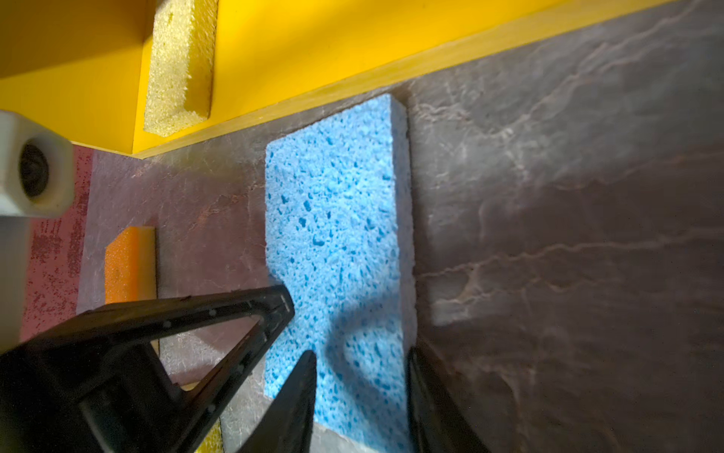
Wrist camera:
Operator: For this image, is the point at (328, 333) less than 6.6 inches away from the camera?
Robot: yep
Operator: For this image, is the point at (477, 23) less than 2 inches away from the camera?
Robot: nope
Operator: For this image, is the point at (570, 345) less than 1 inch away from the camera?
Robot: nope
Operator: For this image, is the point at (598, 99) less than 1.3 inches away from the camera?
Robot: nope
Operator: For this image, is the point at (361, 422) less than 7 inches away from the camera?
Robot: yep
Operator: For this image, is the point at (604, 371) less than 6 inches away from the camera?
Robot: yep
Operator: distance from camera to the point at (458, 36), in inches?
Robot: 3.4
